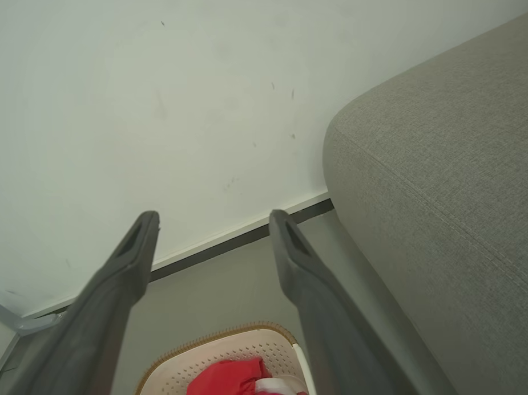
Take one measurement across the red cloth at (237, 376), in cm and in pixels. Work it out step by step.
Physical size: about 13.4 cm
Endpoints: (197, 376), (271, 376)
Size in pixels = 271 - 197 = 74 px
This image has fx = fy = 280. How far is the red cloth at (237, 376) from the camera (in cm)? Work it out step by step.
Depth = focal length * physical size / size in pixels = 280 * 13.4 / 74 = 50.7 cm
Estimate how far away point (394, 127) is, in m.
0.361
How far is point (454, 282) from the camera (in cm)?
24.9
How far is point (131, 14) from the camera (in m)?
0.512
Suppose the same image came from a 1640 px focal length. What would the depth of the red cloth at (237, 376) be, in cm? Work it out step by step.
Depth = focal length * physical size / size in pixels = 1640 * 13.4 / 74 = 297.0 cm
